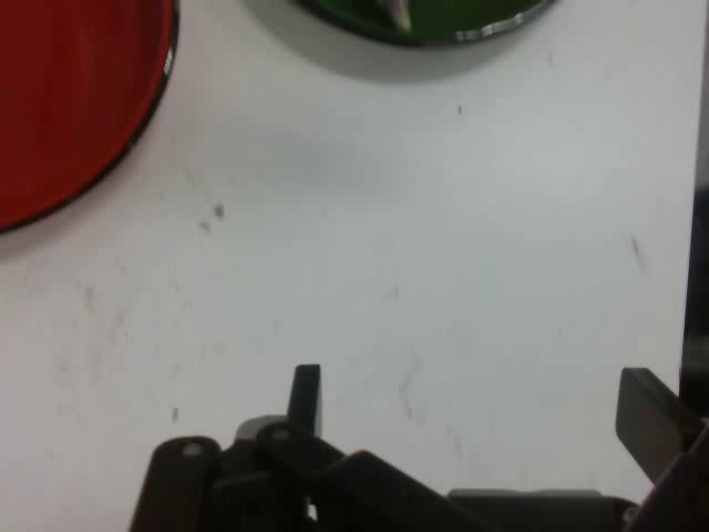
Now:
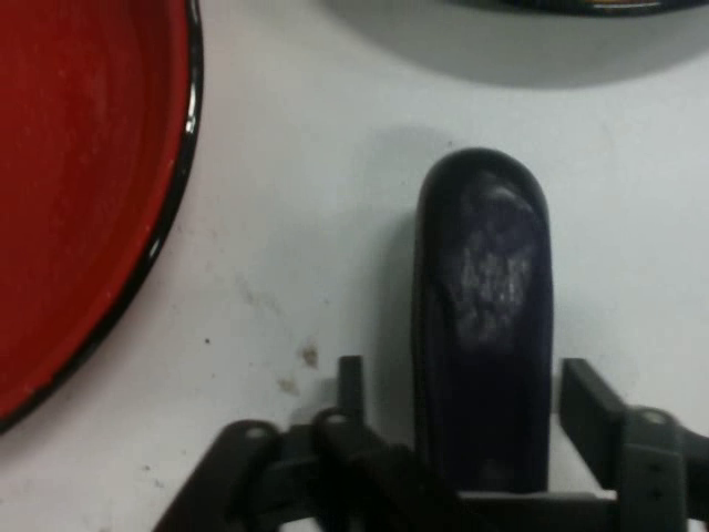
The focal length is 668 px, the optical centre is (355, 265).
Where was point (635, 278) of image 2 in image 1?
[396, 195]
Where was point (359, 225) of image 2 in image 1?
[253, 146]
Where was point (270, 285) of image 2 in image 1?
[198, 171]
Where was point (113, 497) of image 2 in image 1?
[94, 274]
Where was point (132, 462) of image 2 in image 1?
[107, 256]
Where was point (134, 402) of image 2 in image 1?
[112, 225]
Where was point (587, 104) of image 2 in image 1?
[386, 100]
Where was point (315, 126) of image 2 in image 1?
[235, 87]
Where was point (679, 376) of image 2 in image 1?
[410, 248]
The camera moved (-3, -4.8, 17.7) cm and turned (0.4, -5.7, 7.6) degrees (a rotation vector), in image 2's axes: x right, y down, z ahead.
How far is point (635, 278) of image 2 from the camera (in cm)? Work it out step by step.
In image 1: (396, 195)
Lens distortion: small
Without the rotation = (396, 195) rotated by (-0.4, 5.7, -7.6) degrees = (454, 190)
Disparity in x = 454 - 635 = -181 px
Pixels from centre = 454 - 355 = 99 px
Depth = (focal length × move right - pixels from centre × move ahead) / disparity = (668 × (-3) - 99 × 17.7) / (-181) = (-2004 - 1752.3) / (-181) = -3756.3 / (-181) = 20.8 cm
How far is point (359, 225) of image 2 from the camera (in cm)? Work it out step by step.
In image 1: (253, 146)
Lens distortion: small
Without the rotation = (253, 146) rotated by (-0.4, 5.7, -7.6) degrees = (306, 162)
Disparity in y = 162 - 225 = -63 px
Pixels from centre = 162 - 265 = -103 px
Depth = (focal length × move down - pixels from centre × move ahead) / disparity = (668 × (-4.8) - (-103) × 17.7) / (-63) = (-3206.4 - (-1823.1)) / (-63) = -1383.3 / (-63) = 22.0 cm
